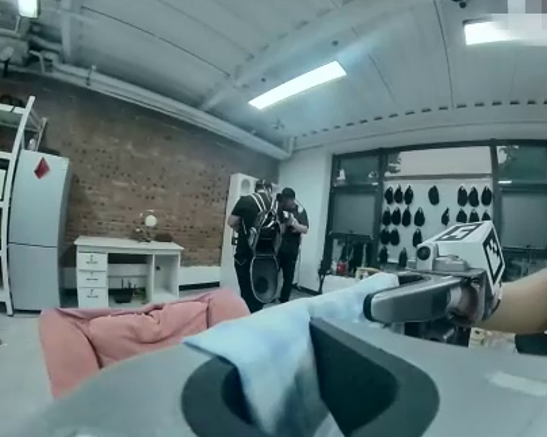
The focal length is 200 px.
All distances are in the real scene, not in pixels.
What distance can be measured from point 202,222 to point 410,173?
3.291 metres

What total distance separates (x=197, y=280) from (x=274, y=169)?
253.2 centimetres

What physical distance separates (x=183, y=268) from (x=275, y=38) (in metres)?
3.114

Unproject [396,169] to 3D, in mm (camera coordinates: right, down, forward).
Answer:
(1896, -772, 2809)

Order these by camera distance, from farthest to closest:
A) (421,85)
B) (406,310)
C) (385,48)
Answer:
1. (421,85)
2. (385,48)
3. (406,310)

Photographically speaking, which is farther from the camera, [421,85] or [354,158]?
[354,158]

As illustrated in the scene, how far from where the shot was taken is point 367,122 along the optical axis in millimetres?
2763

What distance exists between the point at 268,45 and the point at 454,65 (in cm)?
186.0

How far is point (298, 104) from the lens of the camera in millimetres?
2683

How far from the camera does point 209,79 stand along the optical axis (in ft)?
7.536

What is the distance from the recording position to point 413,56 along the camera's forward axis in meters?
1.361

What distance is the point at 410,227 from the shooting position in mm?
2593

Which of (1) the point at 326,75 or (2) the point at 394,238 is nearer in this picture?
(1) the point at 326,75

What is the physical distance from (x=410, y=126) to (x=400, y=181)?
2.782 feet

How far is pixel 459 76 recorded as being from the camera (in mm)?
1329

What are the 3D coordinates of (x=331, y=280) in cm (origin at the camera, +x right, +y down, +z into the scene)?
(92.1, 101.9, 315.5)

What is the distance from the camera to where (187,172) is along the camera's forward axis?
9.647 feet

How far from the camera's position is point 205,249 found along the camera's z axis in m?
3.196

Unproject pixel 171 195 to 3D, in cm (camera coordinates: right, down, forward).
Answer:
(-146.0, -32.4, 280.6)

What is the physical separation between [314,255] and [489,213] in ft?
8.851

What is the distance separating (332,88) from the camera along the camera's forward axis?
7.176 feet

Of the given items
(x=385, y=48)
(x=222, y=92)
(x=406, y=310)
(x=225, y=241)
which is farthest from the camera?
(x=225, y=241)

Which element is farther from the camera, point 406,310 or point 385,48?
point 385,48
